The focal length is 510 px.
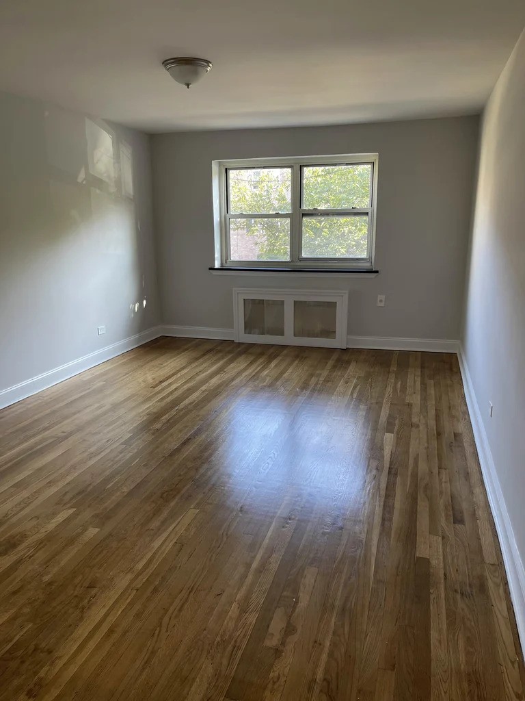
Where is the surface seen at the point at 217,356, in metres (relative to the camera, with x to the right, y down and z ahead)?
(-0.47, 0.06, 5.30)

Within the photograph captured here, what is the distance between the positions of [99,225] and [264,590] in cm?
399

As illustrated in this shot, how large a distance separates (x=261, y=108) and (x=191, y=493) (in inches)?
129

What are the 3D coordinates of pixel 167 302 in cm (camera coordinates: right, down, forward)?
(-114, -58, 615)

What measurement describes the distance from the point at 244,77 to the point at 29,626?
127 inches

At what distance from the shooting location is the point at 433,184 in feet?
16.5

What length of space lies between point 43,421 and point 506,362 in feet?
9.75

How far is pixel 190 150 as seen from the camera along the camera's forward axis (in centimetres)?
563

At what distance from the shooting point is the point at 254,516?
241cm

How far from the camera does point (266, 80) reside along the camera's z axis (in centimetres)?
344

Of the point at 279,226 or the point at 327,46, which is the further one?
the point at 279,226

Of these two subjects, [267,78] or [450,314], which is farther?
[450,314]

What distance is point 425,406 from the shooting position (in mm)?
3789

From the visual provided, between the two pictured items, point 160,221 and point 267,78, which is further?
point 160,221

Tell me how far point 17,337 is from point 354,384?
274 centimetres

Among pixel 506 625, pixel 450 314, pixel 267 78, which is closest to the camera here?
pixel 506 625

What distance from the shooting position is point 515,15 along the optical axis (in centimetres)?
239

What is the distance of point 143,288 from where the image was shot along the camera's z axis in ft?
19.0

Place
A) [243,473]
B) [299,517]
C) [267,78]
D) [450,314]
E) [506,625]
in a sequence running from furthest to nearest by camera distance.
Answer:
[450,314] > [267,78] > [243,473] > [299,517] > [506,625]

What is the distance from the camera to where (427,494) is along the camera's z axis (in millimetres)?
2600

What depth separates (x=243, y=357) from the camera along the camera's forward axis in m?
5.27

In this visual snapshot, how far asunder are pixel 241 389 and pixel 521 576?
2707 mm

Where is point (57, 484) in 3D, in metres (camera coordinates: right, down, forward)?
(-1.09, 0.71, 2.72)
